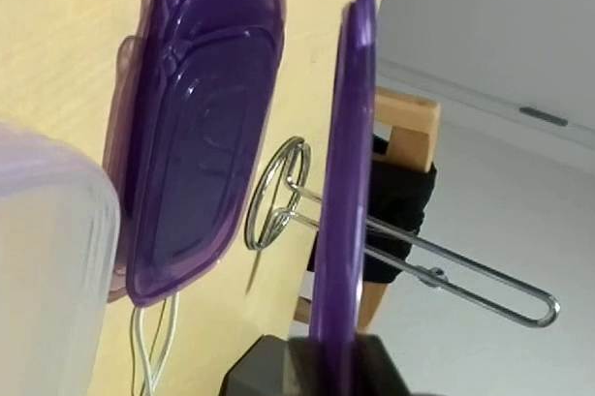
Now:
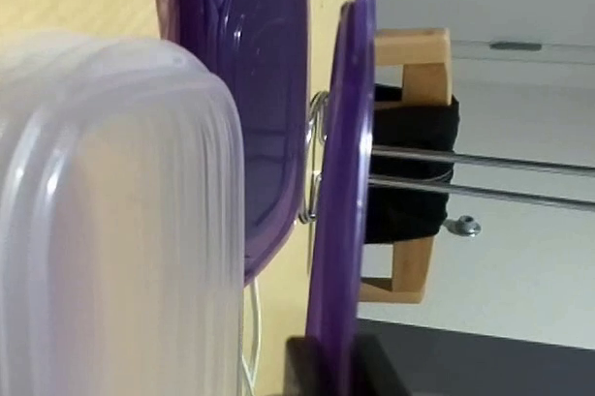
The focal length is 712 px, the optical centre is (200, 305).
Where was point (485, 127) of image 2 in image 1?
[492, 187]
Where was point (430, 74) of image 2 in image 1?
[415, 140]
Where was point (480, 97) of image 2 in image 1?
[497, 156]
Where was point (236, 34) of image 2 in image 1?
[186, 96]
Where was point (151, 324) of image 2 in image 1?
[24, 335]
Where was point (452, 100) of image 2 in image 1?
[430, 168]
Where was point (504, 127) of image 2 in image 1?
[509, 192]
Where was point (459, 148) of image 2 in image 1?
[460, 201]
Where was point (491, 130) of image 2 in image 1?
[496, 191]
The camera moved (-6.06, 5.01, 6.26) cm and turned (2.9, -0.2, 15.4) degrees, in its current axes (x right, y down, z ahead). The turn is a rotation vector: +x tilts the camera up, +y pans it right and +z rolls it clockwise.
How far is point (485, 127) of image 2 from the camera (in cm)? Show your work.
Same point in image 1: (492, 187)
Lens distortion: small
Without the rotation = (492, 187) rotated by (-2.9, 0.2, -15.4) degrees = (455, 150)
Disparity in x = 455 − 485 = -30 px
Pixels from centre = 455 − 200 = 255 px
Depth = (focal length × move right − pixels from centre × move ahead) ÷ disparity = (712 × (-6.06) − 255 × 6.26) ÷ (-30) = (-4314.72 − 1596.3) ÷ (-30) = -5911.02 ÷ (-30) = 197.0 cm
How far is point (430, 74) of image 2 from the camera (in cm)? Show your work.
Same point in image 1: (415, 140)
Lens distortion: small
Without the rotation = (415, 140) rotated by (-2.9, 0.2, -15.4) degrees = (369, 126)
Disparity in x = 369 − 430 = -61 px
Pixels from centre = 369 − 200 = 169 px
Depth = (focal length × move right − pixels from centre × move ahead) ÷ disparity = (712 × (-6.06) − 169 × 6.26) ÷ (-61) = (-4314.72 − 1057.94) ÷ (-61) = -5372.66 ÷ (-61) = 88.1 cm
